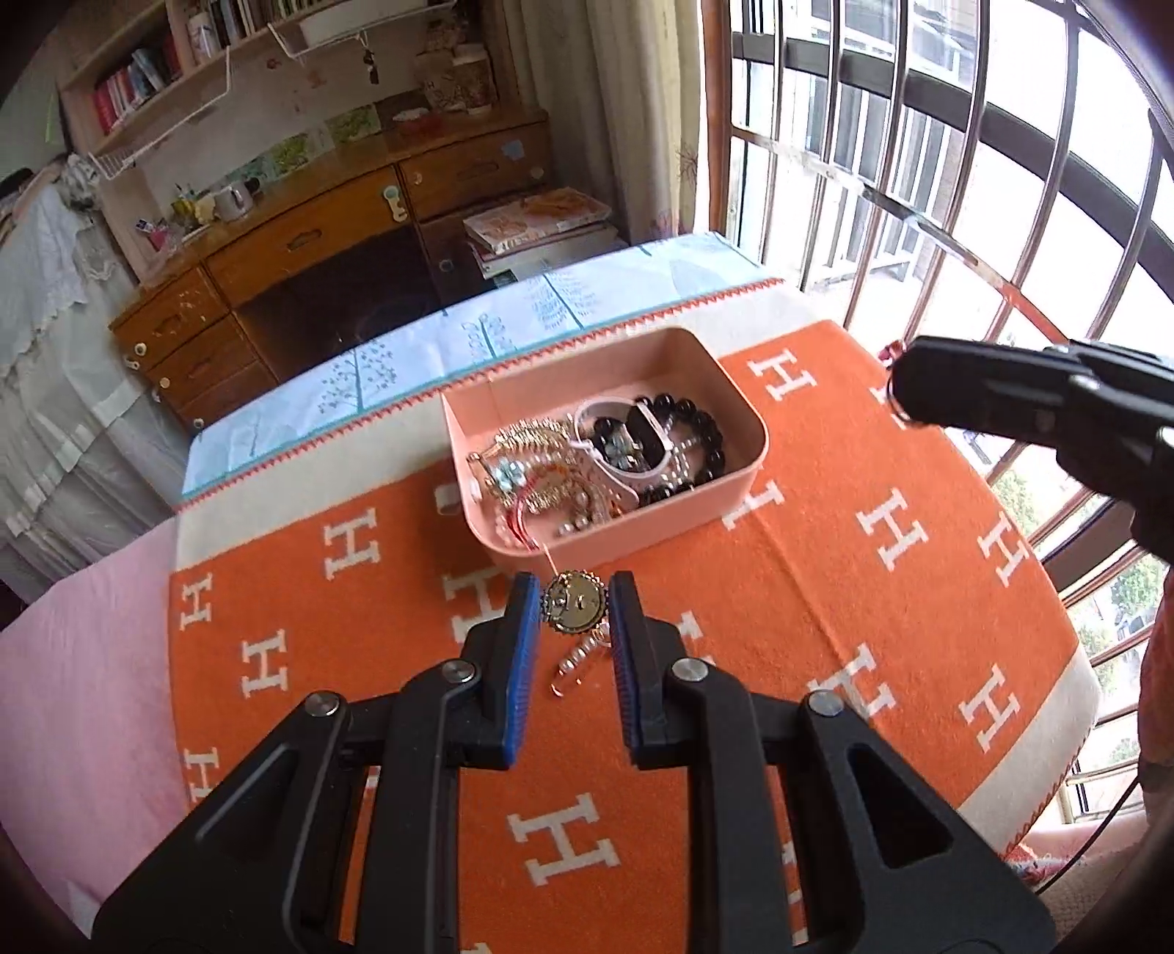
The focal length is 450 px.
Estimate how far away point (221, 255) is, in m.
0.742
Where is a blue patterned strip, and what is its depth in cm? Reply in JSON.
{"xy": [439, 344], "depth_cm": 41.1}
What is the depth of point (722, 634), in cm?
23.2
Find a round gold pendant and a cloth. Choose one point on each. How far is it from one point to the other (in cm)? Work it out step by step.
Round gold pendant: pixel (577, 601), depth ~ 12.2 cm
Cloth: pixel (880, 587), depth ~ 22.9 cm
Gap in the image plane ~ 19.6 cm
Depth gap = 22.9 - 12.2 = 10.7 cm
Total distance = sqrt(gap in the image plane**2 + depth gap**2) = sqrt(19.6**2 + 10.7**2) = 22.3 cm
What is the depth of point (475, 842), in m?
0.175
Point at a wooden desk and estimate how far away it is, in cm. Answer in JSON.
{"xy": [330, 235], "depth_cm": 85.4}
